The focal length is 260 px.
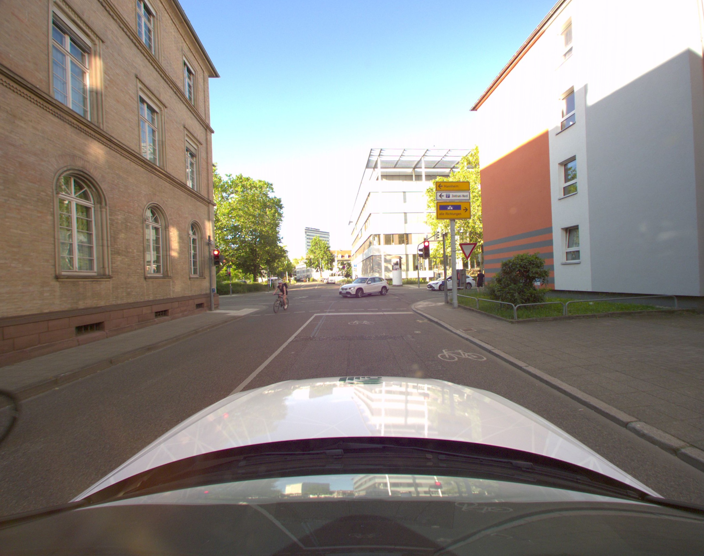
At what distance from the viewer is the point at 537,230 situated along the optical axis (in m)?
12.6

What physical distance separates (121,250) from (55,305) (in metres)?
2.62

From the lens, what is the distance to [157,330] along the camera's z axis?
28.1 feet

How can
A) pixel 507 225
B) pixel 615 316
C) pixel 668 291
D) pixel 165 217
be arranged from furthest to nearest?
pixel 507 225 → pixel 165 217 → pixel 668 291 → pixel 615 316

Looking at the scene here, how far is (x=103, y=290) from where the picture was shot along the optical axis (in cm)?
764

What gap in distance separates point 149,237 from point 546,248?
55.2 feet

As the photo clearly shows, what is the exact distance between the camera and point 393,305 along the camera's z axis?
46.9ft

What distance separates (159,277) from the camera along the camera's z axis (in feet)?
33.0

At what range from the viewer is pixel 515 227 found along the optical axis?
46.6 ft

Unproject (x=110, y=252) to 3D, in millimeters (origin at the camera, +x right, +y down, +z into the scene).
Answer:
(-7444, -706, 7970)

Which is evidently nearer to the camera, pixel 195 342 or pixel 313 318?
pixel 195 342

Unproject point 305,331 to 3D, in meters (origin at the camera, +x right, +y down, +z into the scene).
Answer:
(-1.51, 1.58, 7.73)

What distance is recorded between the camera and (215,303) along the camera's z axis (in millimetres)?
14645

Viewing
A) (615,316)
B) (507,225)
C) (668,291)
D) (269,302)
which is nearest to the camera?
(615,316)

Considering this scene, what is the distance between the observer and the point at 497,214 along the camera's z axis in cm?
1556

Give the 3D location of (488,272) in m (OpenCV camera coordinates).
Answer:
(8.36, -0.28, 16.80)

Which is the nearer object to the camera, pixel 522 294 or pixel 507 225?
pixel 522 294

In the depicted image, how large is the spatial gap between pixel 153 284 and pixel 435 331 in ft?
33.5

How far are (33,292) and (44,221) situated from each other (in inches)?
64.7

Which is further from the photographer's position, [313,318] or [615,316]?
[313,318]

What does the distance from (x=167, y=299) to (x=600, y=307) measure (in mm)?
15213

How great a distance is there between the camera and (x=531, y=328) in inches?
267

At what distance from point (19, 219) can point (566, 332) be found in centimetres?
1236
